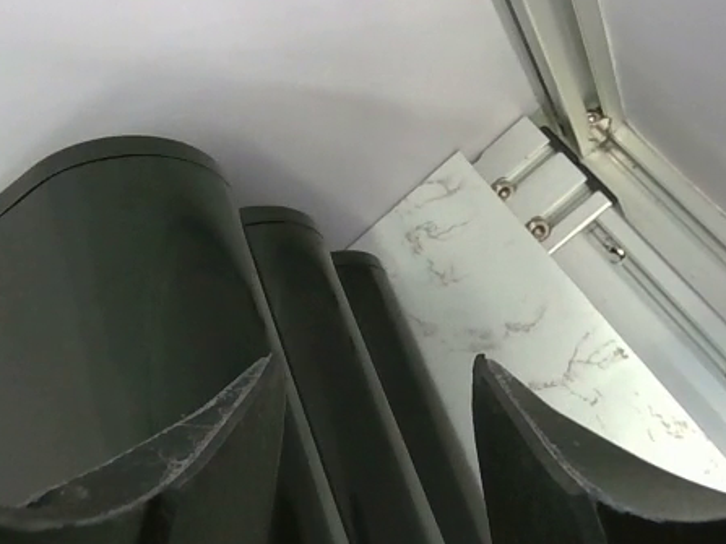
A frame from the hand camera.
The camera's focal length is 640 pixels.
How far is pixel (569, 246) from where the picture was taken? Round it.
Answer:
31 centimeters
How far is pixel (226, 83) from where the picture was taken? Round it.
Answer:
23 centimeters
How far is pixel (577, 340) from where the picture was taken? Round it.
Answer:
28 centimeters
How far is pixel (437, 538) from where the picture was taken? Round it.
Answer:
18 centimeters
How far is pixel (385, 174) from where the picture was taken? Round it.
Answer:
32 centimeters
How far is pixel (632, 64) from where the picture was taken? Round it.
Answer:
25 centimeters
